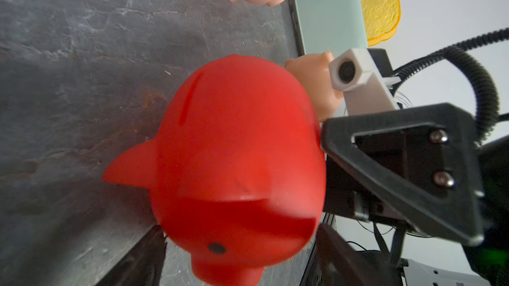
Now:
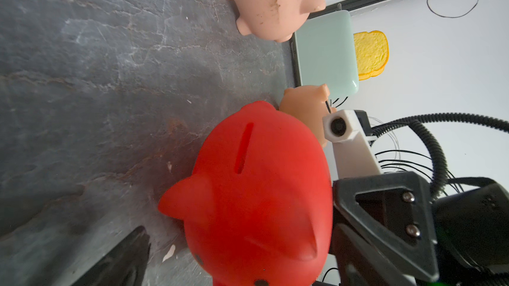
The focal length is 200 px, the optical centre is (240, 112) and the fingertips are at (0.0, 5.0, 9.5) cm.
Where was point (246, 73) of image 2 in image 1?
[238, 44]
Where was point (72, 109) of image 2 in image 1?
[10, 77]
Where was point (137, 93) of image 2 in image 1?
[99, 62]
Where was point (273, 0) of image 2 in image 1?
out of view
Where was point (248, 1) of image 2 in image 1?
out of view
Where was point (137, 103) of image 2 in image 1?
[99, 73]
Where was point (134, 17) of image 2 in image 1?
out of view
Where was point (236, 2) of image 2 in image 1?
out of view
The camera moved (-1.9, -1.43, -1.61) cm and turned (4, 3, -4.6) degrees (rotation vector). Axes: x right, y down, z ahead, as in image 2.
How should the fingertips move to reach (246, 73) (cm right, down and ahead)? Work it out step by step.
Same point in image 1: (238, 44)
Lens distortion: small
Without the rotation = (238, 44) rotated by (-4, -3, 4.6) degrees = (232, 59)
Shift in x = 232 - 246 = -14 px
Pixels from centre = 232 - 240 = -8 px
Depth = (focal length · move right - pixels from centre · move ahead) / shift = (200 · (-1.9) - (-8) · (-1.61)) / (-14) = (-380 - 12.88) / (-14) = -392.88 / (-14) = 28.1 cm
Right of the camera ≈ 0.9 cm
Down from the camera ≈ -5.1 cm
From the fingertips = (right, down, depth) - fingertips = (0.9, -5.1, 28.1) - (0.0, 5.0, 9.5) = (0.9, -10.1, 18.6) cm
Would closing now pinch that exact spot? no
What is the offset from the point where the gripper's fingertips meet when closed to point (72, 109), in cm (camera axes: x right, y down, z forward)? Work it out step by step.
Same point in image 1: (10, 77)
Lens distortion: small
Without the rotation = (10, 77) rotated by (-4, -3, 4.6) degrees = (-9, 70)
Shift in x = -9 - 72 = -81 px
Pixels from centre = -9 - 240 = -249 px
Depth = (focal length · move right - pixels from centre · move ahead) / shift = (200 · (-1.9) - (-249) · (-1.61)) / (-81) = (-380 - 400.89) / (-81) = -780.89 / (-81) = 9.6 cm
Right of the camera = (x - centre x) · depth / focal length = (72 - 240) · 9.6 / 200 = -8.1 cm
Down from the camera = (y - centre y) · depth / focal length = (109 - 112) · 9.6 / 200 = -0.1 cm
From the fingertips = (right, down, depth) - fingertips = (-8.1, -0.1, 9.6) - (0.0, 5.0, 9.5) = (-8.1, -5.1, 0.1) cm
Would closing now pinch that exact spot? no
